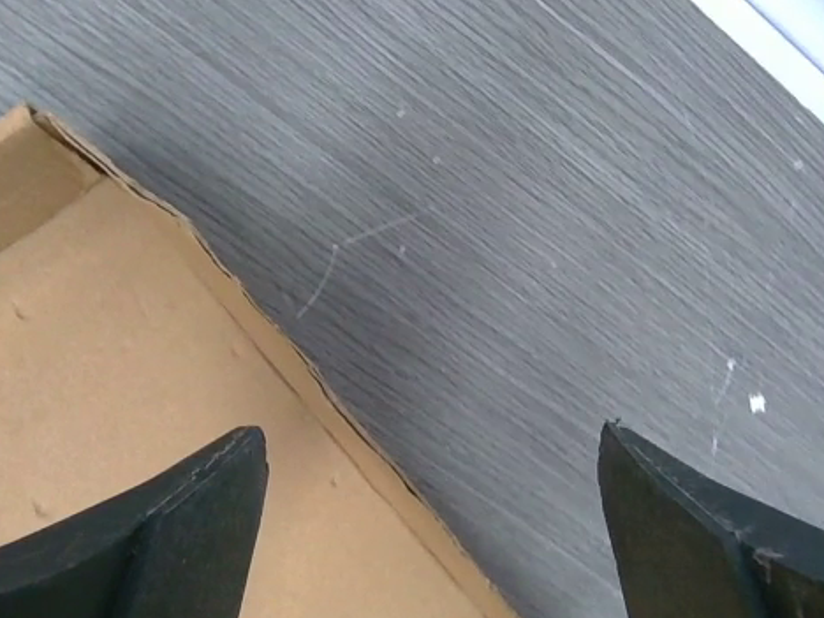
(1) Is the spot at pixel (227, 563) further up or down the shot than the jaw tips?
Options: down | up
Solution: down
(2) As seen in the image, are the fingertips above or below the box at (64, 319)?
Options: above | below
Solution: below
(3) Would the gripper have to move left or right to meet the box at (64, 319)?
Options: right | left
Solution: left
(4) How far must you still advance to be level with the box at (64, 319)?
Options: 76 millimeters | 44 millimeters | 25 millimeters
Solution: 76 millimeters
